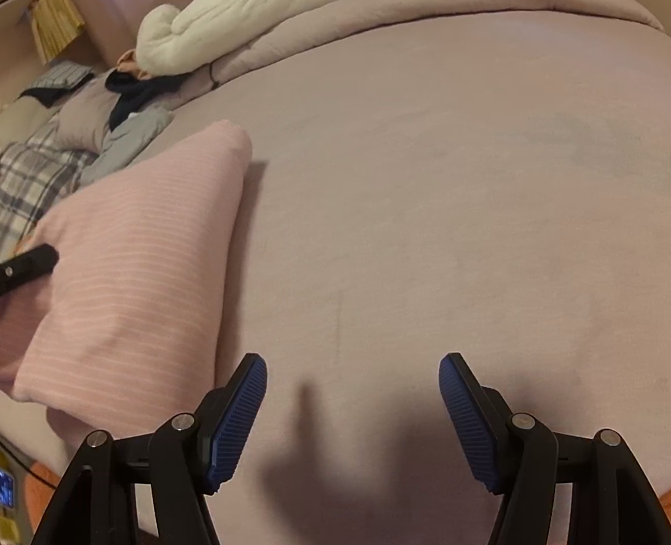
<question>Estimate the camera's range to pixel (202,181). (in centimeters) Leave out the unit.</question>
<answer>20.2</answer>
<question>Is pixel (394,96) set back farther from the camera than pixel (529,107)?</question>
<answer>Yep.</answer>
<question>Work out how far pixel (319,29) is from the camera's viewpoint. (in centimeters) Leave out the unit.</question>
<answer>50.1</answer>
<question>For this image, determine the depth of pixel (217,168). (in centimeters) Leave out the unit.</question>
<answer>21.7</answer>
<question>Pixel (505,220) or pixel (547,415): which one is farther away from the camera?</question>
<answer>pixel (505,220)</answer>
